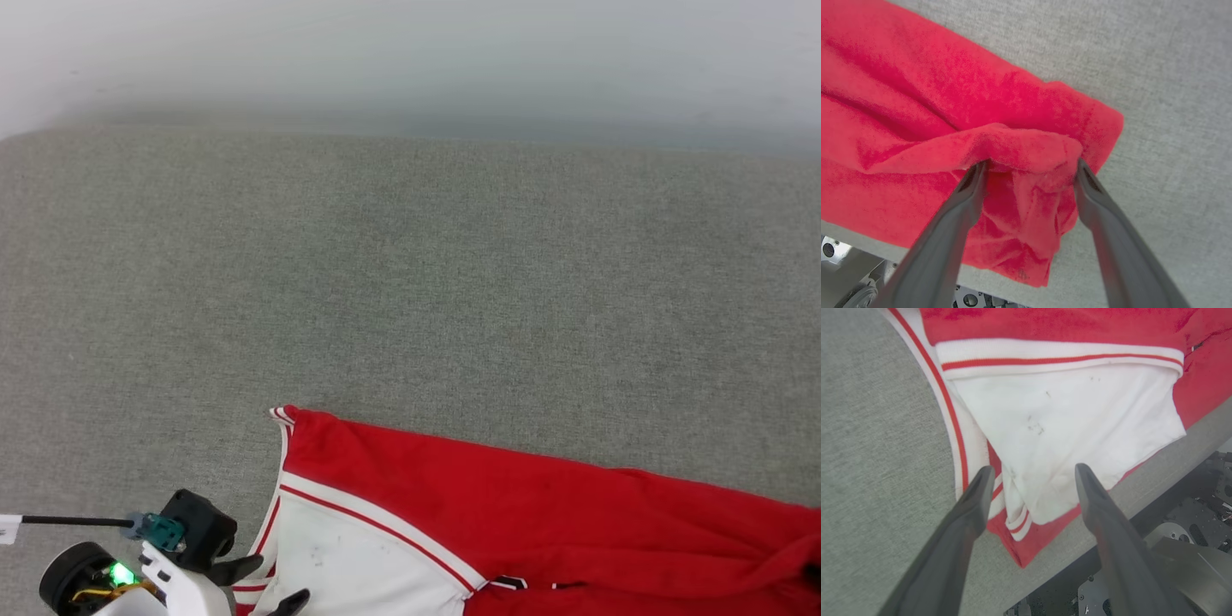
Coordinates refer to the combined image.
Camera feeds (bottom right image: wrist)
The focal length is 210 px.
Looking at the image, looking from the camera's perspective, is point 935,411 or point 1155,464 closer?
point 935,411

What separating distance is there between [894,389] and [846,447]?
4.4cm

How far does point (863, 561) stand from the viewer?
133mm

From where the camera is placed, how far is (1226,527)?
40.6cm

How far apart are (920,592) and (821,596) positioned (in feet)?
0.416

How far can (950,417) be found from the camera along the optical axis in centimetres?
13.8

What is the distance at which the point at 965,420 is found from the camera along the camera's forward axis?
13.7cm

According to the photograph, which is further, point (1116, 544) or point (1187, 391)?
point (1187, 391)

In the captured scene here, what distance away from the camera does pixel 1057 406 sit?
0.443 feet

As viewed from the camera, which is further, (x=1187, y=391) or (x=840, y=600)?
(x=1187, y=391)

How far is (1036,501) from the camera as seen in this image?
0.453 feet

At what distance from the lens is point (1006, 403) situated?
5.11 inches

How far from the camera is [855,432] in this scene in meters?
0.132

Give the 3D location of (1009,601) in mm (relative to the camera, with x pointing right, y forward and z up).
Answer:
(-12, 155, -100)

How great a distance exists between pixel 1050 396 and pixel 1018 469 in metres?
0.051

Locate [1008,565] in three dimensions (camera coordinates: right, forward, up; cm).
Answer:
(-1.2, 14.8, -7.1)

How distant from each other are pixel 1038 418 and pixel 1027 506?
0.057m
